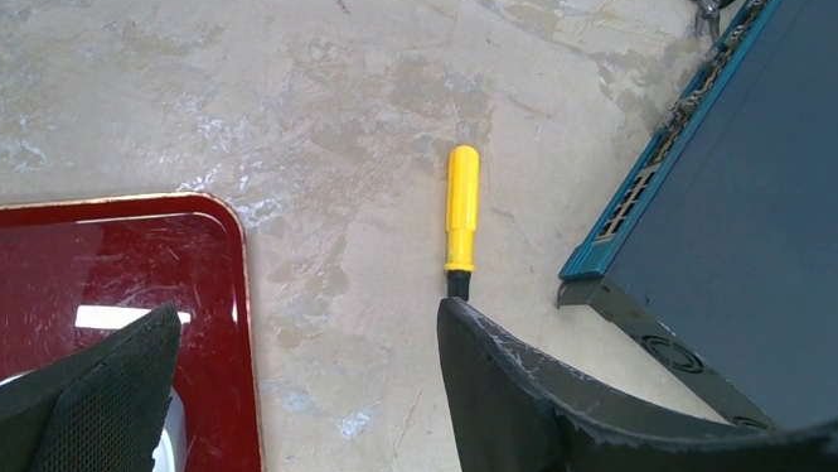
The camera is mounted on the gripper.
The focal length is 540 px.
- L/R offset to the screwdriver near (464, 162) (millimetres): right by 86
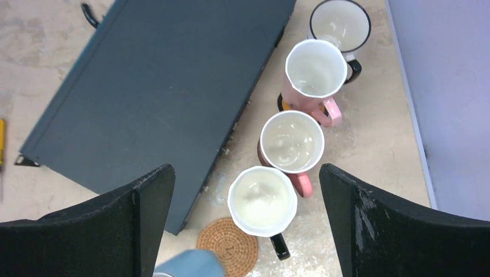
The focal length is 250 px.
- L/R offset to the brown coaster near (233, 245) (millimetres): left by 24
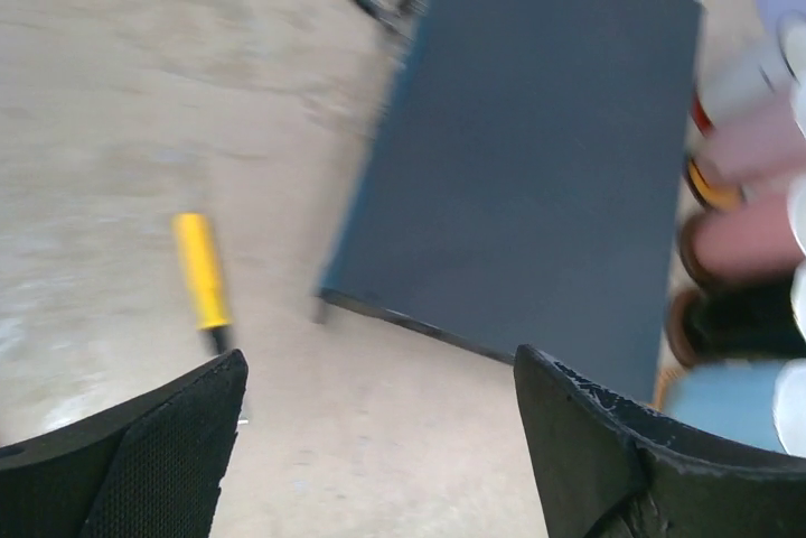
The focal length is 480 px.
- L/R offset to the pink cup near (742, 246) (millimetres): right by 319
